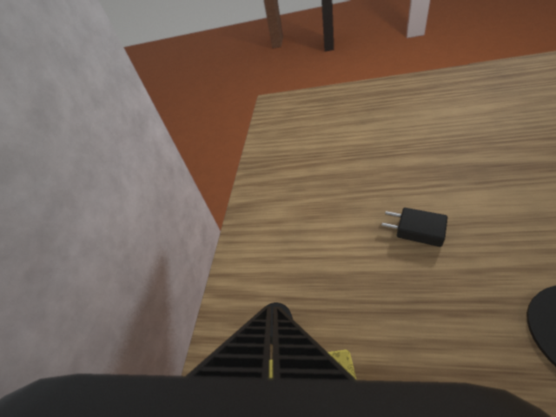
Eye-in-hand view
**Question:** Need the closer of the point at (x=274, y=168) and the plug at (x=420, y=226) to the camera. Reply in plain English.
**Answer:** The plug at (x=420, y=226), by the look of it.

**Question:** Say the depth of the point at (x=400, y=352). Answer in m. Round it. Reply in plain English.
**Answer:** 0.26 m.

**Question:** Estimate depth: the point at (x=35, y=41). Answer in m. Round it. Reply in plain English.
**Answer:** Approximately 0.42 m.

**Question:** distance camera the point at (x=489, y=149)
Answer in m. Round it. Reply in plain English.
**Answer:** Roughly 0.41 m from the viewpoint.

**Question:** Is the point at (x=228, y=251) farther from the camera than the point at (x=359, y=104)? Reply YES or NO.
**Answer:** NO

